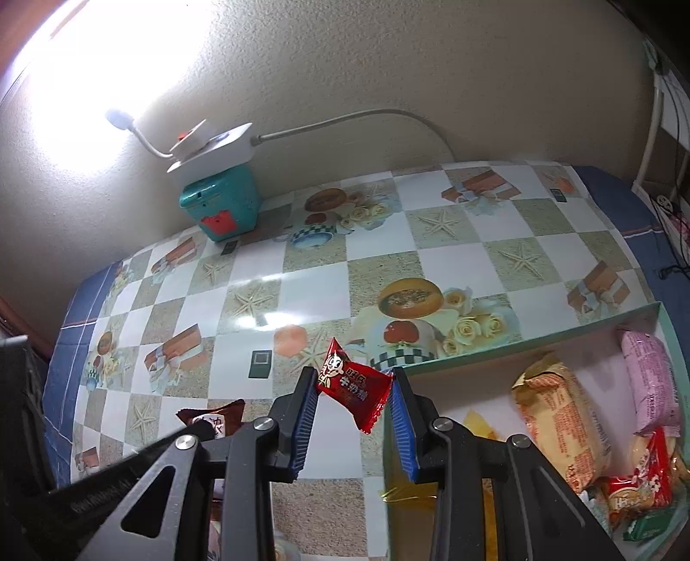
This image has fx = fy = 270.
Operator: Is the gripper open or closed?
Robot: The gripper is closed on a small red packet, with its jaws held apart by it.
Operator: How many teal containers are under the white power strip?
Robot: There is one teal container under the white power strip.
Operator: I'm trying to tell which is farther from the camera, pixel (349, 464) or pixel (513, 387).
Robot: Pixel (349, 464)
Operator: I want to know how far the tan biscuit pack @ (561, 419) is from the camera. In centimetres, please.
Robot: ~10.2 cm
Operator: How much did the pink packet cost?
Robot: I can't tell the price of the pink packet from the photo.
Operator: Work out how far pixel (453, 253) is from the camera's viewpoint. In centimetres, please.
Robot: ~22.7 cm
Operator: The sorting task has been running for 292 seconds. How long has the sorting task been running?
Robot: The sorting task has been running for 292 seconds.
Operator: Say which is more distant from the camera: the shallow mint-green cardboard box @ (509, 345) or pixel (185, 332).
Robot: Pixel (185, 332)
